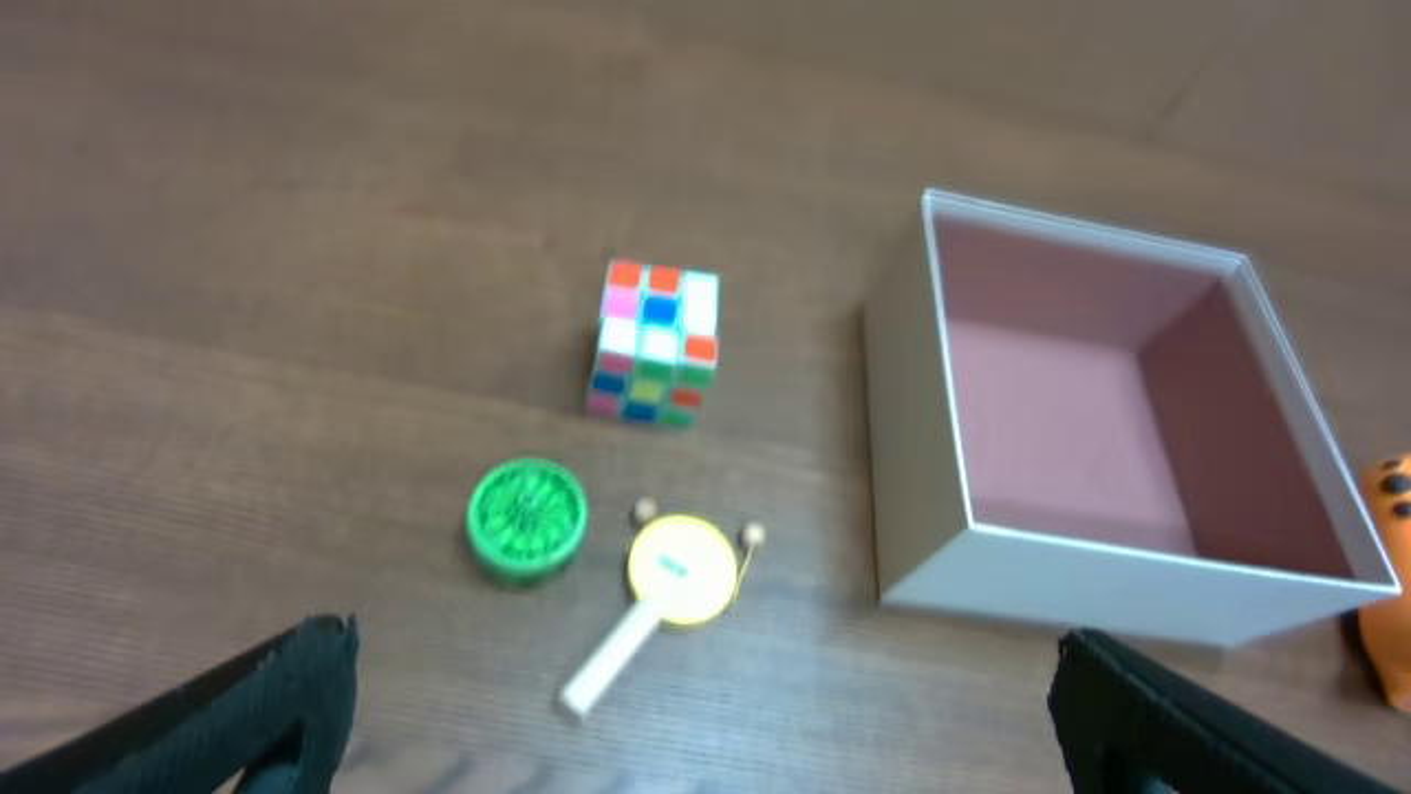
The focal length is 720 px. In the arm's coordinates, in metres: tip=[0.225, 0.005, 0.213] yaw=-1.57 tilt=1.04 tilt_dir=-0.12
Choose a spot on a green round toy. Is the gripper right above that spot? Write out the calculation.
Green round toy: pixel (525, 514)
Going straight down, the gripper lands at: (593, 790)
Gap right in the picture ≈ -0.041 m
Gap up in the picture ≈ 0.105 m
Picture right, in the arm's axes = (cos(yaw), sin(yaw)) = (cos(-1.57), sin(-1.57)) = (0.001, -1.000)
Picture up, in the arm's axes = (-sin(yaw), cos(yaw)) = (1.000, 0.001)
Move = gap right · picture right + gap up · picture up = -0.041 · (0.001, -1.000) + 0.105 · (1.000, 0.001) = (0.105, 0.041) m
Target = tip + move = (0.225, 0.005) + (0.105, 0.041) = (0.330, 0.046) m
Distance to move = √(0.105² + 0.041²) = 0.113 m
Lined up (within 0.02 m)? 0.113 ≥ 0.02, so no
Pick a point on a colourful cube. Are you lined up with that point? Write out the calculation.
Colourful cube: pixel (658, 345)
Going straight down, the gripper lands at: (593, 790)
Gap right in the picture ≈ 0.010 m
Gap up in the picture ≈ 0.179 m
Picture right, in the arm's axes = (cos(yaw), sin(yaw)) = (cos(-1.57), sin(-1.57)) = (0.001, -1.000)
Picture up, in the arm's axes = (-sin(yaw), cos(yaw)) = (1.000, 0.001)
Move = gap right · picture right + gap up · picture up = 0.010 · (0.001, -1.000) + 0.179 · (1.000, 0.001) = (0.179, -0.010) m
Target = tip + move = (0.225, 0.005) + (0.179, -0.010) = (0.404, -0.005) m
Distance to move = √(0.179² + (-0.010)²) = 0.179 m
Lined up (within 0.02 m)? 0.179 ≥ 0.02, so no
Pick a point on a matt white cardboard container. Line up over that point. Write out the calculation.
Matt white cardboard container: pixel (1114, 492)
Going straight down, the gripper lands at: (593, 790)
Gap right in the picture ≈ 0.279 m
Gap up in the picture ≈ 0.154 m
Picture right, in the arm's axes = (cos(yaw), sin(yaw)) = (cos(-1.57), sin(-1.57)) = (0.001, -1.000)
Picture up, in the arm's axes = (-sin(yaw), cos(yaw)) = (1.000, 0.001)
Move = gap right · picture right + gap up · picture up = 0.279 · (0.001, -1.000) + 0.154 · (1.000, 0.001) = (0.154, -0.279) m
Target = tip + move = (0.225, 0.005) + (0.154, -0.279) = (0.379, -0.274) m
Distance to move = √(0.154² + (-0.279)²) = 0.319 m
Lined up already (within 0.02 m)? 0.319 ≥ 0.02, so no
